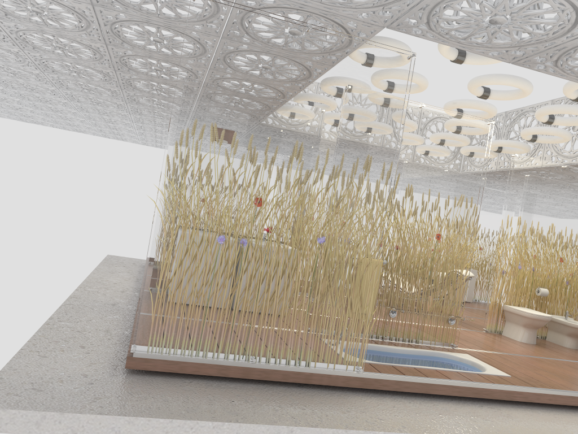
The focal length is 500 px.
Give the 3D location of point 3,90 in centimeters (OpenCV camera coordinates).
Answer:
(-594, -262, 1040)

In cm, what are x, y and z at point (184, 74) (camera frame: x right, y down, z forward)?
(-74, -101, 357)

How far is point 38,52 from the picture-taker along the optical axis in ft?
22.3

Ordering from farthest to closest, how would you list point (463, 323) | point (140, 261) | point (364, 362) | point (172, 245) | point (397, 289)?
point (140, 261) → point (463, 323) → point (397, 289) → point (364, 362) → point (172, 245)

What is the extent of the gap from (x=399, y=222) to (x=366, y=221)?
156 centimetres

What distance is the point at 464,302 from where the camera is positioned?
222 inches

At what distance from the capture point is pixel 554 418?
13.9 feet

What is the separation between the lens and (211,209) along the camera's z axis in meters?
3.66

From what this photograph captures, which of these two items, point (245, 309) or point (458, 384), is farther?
point (458, 384)

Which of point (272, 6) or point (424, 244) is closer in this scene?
point (272, 6)

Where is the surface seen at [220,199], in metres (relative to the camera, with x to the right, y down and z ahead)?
(-0.50, -0.13, 3.67)

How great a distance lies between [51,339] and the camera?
4086 mm

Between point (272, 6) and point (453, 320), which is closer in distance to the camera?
point (272, 6)

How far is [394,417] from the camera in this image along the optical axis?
11.9 feet

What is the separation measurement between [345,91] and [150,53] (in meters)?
3.10

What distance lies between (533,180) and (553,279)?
1513 millimetres

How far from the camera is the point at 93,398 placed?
3082mm

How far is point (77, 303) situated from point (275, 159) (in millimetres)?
3117

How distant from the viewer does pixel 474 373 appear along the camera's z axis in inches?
182

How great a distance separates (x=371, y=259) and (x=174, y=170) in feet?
5.48

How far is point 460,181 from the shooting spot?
18.3 feet

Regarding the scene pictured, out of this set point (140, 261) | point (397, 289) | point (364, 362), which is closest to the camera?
point (364, 362)

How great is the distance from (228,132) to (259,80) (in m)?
0.45
